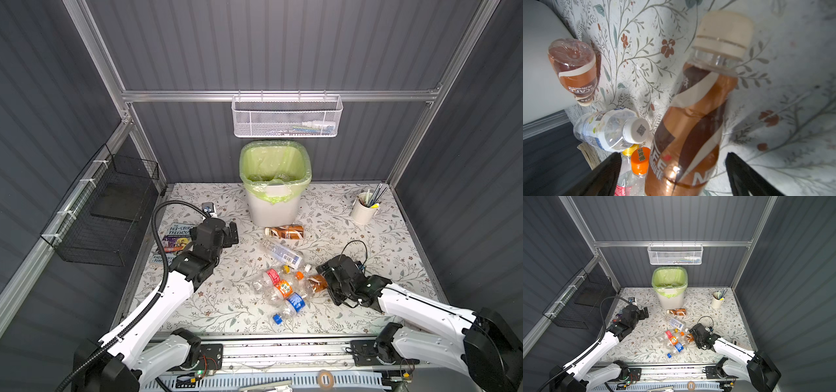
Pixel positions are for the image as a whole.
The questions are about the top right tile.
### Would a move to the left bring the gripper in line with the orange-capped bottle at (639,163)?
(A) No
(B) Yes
B

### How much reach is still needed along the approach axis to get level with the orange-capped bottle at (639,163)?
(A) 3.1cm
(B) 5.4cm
A

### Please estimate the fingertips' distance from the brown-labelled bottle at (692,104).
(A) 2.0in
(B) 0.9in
A

